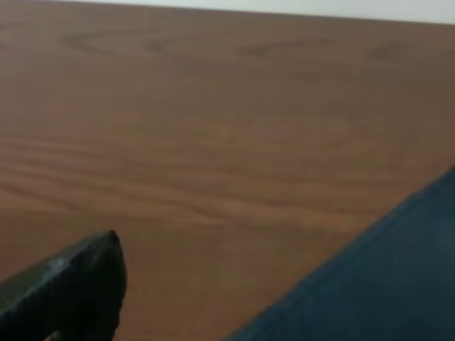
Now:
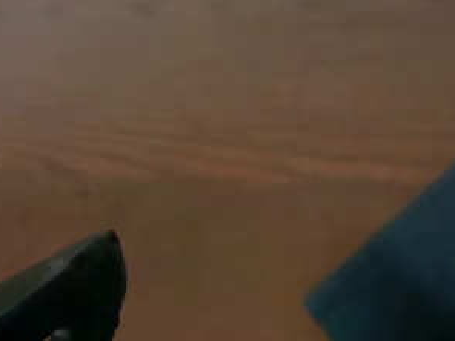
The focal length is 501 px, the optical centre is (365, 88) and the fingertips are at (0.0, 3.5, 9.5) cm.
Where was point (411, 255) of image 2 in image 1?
[336, 304]
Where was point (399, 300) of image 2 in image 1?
out of view
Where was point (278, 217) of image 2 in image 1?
[198, 259]
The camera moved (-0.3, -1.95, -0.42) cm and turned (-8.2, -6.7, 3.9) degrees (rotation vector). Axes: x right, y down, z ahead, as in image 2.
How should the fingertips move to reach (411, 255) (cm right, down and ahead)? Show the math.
In image 1: (336, 304)
Lens distortion: small
With the camera's turn undone = (336, 304) rotated by (8.2, 6.7, -3.9) degrees = (406, 223)
Disparity in y = 223 − 255 = -32 px
Pixels from centre = 223 − 88 = 135 px
Depth = (focal length × move down − pixels from centre × move ahead) / disparity = (501 × (-1.95) − 135 × (-0.42)) / (-32) = (-976.95 − (-56.7)) / (-32) = -920.25 / (-32) = 28.8 cm
Right of the camera = (x − centre x) × depth / focal length = (411 − 365) × 28.8 / 501 = 2.6 cm
Down from the camera = (y − centre y) × depth / focal length = (255 − 88) × 28.8 / 501 = 9.6 cm
From the fingertips = (right, down, depth) − fingertips = (2.6, 9.6, 28.8) − (0.0, 3.5, 9.5) = (2.6, 6.1, 19.3) cm
Between the fingers? no
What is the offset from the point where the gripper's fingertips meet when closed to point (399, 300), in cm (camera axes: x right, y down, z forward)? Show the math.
In image 1: out of view, so can't triangulate
Depth by eye ≈ 27.2 cm
Right of the camera = (x − centre x) × depth / focal length = (399 − 365) × 27.2 / 501 = 1.8 cm
Down from the camera = (y − centre y) × depth / focal length = (300 − 88) × 27.2 / 501 = 11.5 cm
From the fingertips = (right, down, depth) − fingertips = (1.8, 11.5, 27.2) − (0.0, 3.5, 9.5) = (1.8, 8.0, 17.7) cm
Between the fingers? no
